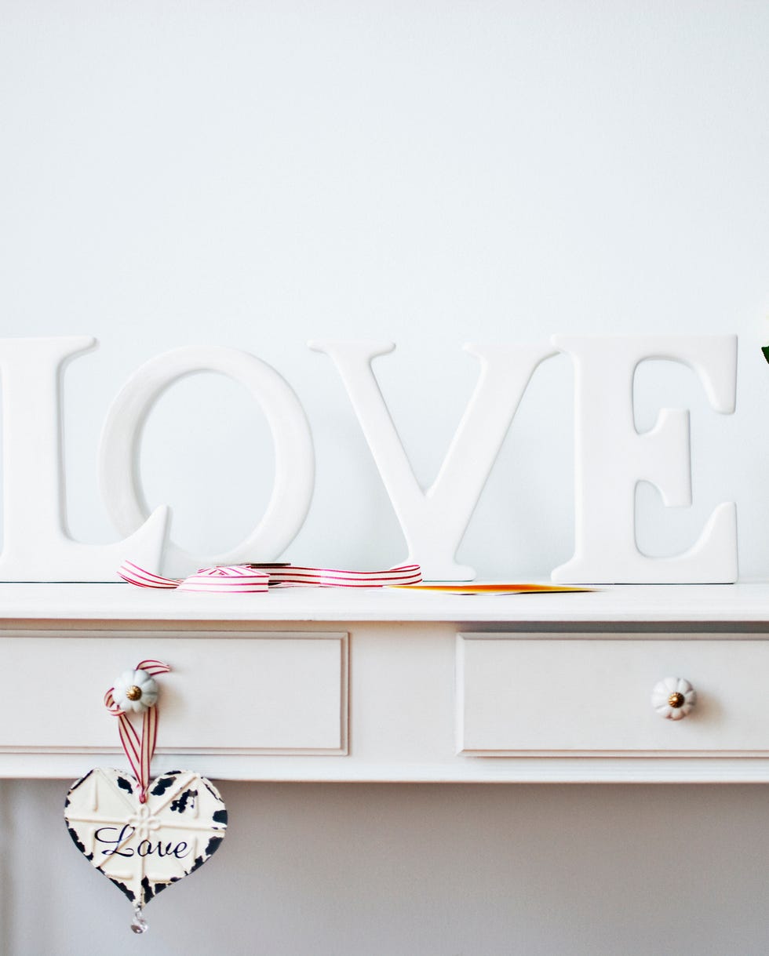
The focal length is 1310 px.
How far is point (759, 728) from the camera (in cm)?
107.7
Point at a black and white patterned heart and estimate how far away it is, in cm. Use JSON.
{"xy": [144, 828], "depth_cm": 108.2}
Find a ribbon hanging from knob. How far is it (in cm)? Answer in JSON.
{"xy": [136, 702], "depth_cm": 107.2}
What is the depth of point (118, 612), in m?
1.075
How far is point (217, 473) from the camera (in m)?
1.534
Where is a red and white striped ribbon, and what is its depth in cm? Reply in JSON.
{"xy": [270, 579], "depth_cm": 127.0}
